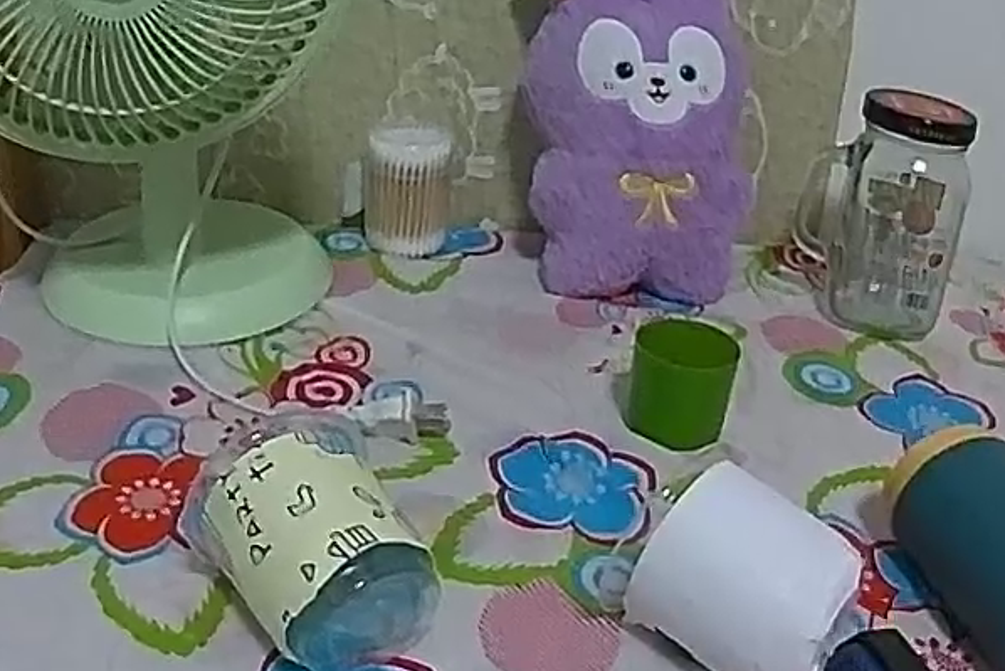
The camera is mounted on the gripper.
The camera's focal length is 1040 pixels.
Query: Of two statements, 'the green cup is left of the centre' and 'the green cup is right of the centre', which is true, the first or the second?
Result: the second
Query: The purple plush is smaller than the green cup in real life: true or false?
Result: false
Query: Starting from the middle of the photo, should the arm slide right or left to touch the green cup?
Result: right
Query: If the arm's fingers were set just wide enough for the green cup, would they be too wide for the purple plush?
Result: no
Query: In a depth map from this camera where larger values mean farther, would the white paper roll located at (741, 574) have a smaller value than the green cup?
Result: yes
Query: Scanning this photo from top to bottom, which do you reach first, the purple plush or the green cup?
Result: the purple plush
